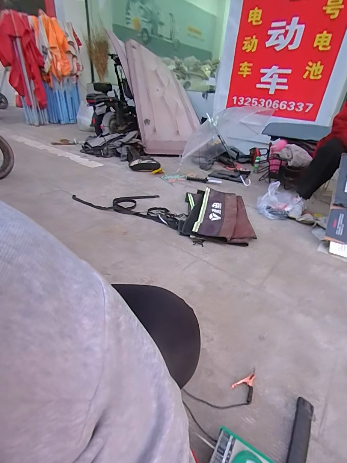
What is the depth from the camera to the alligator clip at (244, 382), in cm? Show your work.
Edge pixels: (250, 373), (250, 404)
True size across the line of sight ≈ 8.3 cm
Size in pixels = 404 - 373 = 31 px
Focal length ≈ 240 px
Distance = focal length * true size / size in pixels = 240 * 8.3 / 31 = 64.3 cm
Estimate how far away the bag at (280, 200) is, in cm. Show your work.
Edge pixels: (256, 201), (304, 201)
True size across the line of sight ≈ 29.4 cm
Size in pixels = 304 - 256 = 48 px
Distance = focal length * true size / size in pixels = 240 * 29.4 / 48 = 147.0 cm
